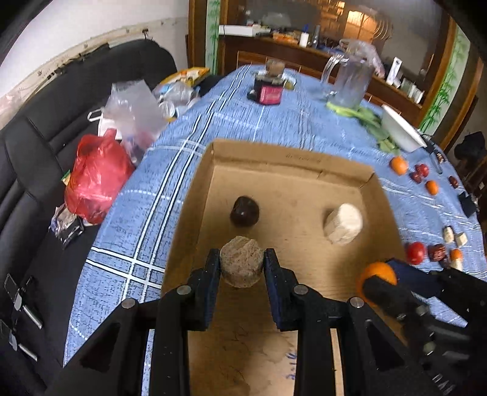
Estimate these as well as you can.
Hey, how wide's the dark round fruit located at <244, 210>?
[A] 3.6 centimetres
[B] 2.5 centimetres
[B]
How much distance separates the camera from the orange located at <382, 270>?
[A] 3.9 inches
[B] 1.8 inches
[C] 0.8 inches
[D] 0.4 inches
[A]
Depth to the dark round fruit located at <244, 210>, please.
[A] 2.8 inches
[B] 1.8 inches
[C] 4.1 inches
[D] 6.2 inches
[D]
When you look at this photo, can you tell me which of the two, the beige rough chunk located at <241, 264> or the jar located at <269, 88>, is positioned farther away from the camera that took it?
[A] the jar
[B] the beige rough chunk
[A]
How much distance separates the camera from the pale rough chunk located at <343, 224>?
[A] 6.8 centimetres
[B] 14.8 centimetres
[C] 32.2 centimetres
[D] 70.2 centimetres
[B]
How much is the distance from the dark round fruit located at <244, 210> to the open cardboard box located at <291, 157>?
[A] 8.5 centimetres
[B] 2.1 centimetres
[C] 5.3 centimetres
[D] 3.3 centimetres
[A]
